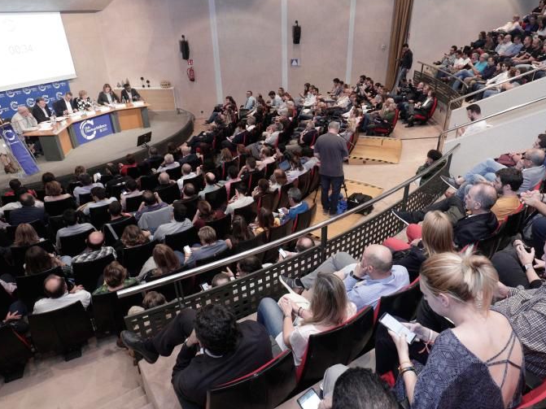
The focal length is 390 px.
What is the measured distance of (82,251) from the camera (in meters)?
5.06

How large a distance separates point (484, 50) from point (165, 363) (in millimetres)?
12283

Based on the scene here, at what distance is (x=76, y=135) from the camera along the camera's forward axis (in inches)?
442

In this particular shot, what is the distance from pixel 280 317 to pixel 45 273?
2589mm

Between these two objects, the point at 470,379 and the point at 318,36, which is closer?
the point at 470,379

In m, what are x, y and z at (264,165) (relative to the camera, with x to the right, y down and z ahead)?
(-0.11, -0.67, 6.87)

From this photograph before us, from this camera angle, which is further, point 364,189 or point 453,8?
point 453,8

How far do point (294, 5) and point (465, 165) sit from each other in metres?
10.3

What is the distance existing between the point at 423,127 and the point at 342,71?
543cm

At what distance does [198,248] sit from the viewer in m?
4.08

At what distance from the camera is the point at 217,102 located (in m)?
15.2

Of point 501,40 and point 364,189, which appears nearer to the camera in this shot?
point 364,189

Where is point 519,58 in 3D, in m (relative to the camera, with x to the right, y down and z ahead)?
(6.58, -3.89, 9.79)

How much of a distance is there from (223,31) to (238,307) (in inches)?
512

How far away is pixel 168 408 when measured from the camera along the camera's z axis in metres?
2.87

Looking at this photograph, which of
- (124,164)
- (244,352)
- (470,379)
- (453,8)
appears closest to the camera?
(470,379)

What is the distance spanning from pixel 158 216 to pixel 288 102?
772cm

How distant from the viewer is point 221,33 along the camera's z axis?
14282 mm

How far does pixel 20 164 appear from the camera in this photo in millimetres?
9432

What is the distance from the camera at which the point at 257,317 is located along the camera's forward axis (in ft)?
10.8

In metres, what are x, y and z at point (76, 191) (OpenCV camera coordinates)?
(-3.07, -0.20, 6.63)

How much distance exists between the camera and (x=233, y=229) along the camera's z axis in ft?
13.5

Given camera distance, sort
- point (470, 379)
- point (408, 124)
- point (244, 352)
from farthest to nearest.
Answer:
point (408, 124) > point (244, 352) > point (470, 379)
